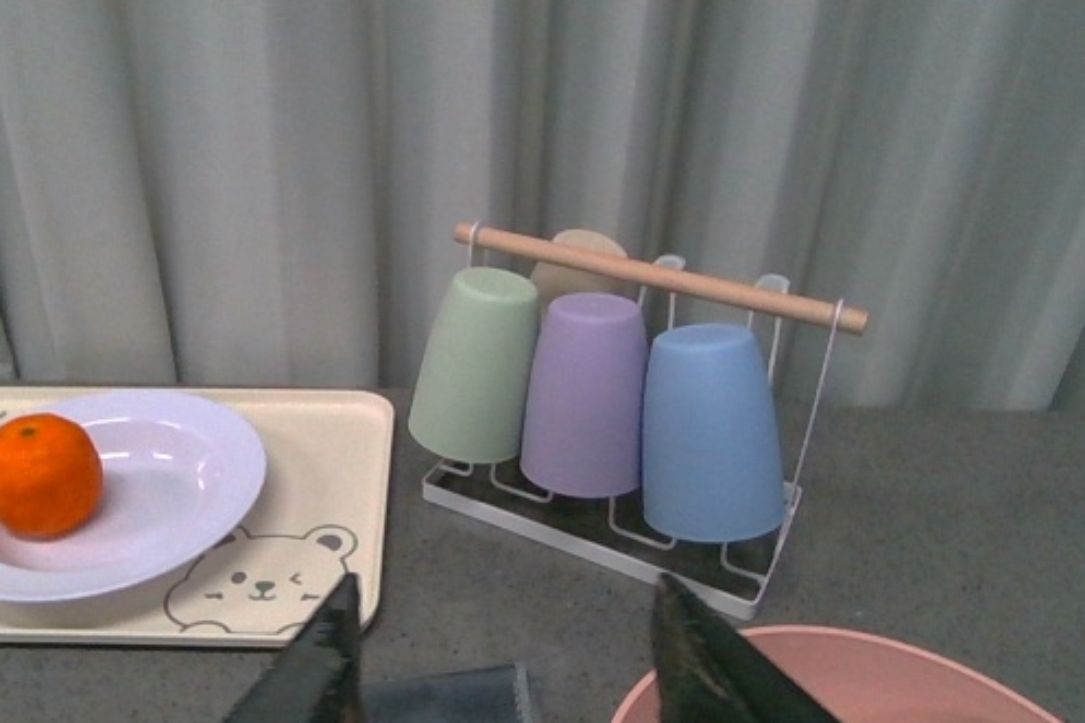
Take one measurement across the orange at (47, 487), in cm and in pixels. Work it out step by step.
Actual span ≈ 7.9 cm
Edges: (13, 419), (69, 530)
Apparent span = √((69 - 13)² + (530 - 419)²) = 124 px
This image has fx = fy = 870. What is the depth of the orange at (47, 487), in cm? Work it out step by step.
Depth = focal length × actual span / apparent span = 870 × 7.9 / 124 = 55.4 cm
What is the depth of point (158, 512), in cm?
59.5
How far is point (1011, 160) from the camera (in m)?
0.651
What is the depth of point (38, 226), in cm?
66.6
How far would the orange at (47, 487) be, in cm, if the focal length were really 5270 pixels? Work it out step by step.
Depth = focal length × actual span / apparent span = 5270 × 7.9 / 124 = 335.8 cm
